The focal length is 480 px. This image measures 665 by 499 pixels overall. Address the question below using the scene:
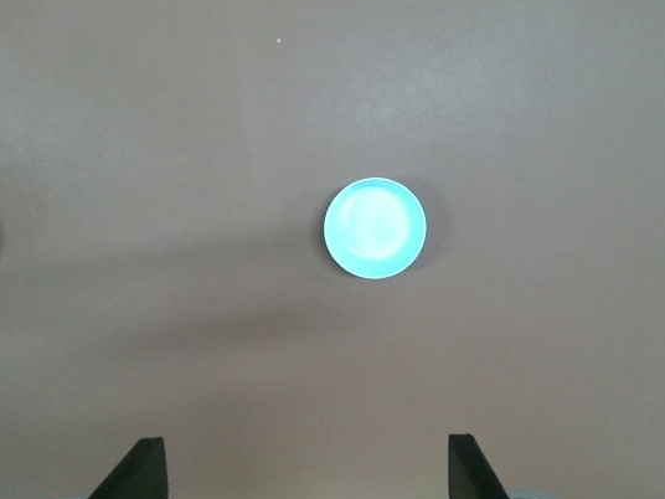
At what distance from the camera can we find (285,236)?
0.61m

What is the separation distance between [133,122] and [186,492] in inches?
20.38

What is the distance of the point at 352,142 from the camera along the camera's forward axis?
588 mm

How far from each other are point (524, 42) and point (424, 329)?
0.37 meters

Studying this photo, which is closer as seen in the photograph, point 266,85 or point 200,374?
point 266,85

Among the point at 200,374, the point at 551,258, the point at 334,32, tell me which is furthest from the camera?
the point at 200,374

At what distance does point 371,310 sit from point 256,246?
17.1cm

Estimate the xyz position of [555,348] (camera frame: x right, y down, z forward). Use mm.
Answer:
(298, 132, 630)

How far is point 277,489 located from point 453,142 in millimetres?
537

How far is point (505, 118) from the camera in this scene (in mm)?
577

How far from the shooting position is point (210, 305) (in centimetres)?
63.1

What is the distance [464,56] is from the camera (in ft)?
1.85

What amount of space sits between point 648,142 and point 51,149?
2.392ft

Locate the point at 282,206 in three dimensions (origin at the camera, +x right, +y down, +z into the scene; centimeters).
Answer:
(-6.2, -5.3, 60.5)

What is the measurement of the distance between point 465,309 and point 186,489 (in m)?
0.48

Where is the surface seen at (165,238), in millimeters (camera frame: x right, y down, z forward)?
(-213, -13, 616)

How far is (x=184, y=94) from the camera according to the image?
581 millimetres

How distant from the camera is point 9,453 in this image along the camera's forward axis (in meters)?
0.68

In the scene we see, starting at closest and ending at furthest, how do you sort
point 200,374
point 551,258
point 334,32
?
1. point 334,32
2. point 551,258
3. point 200,374

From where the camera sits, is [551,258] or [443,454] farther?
[443,454]

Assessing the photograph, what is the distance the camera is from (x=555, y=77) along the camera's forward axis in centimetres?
56.6

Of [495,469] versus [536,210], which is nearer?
[536,210]

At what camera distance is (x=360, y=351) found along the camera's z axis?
0.64 metres
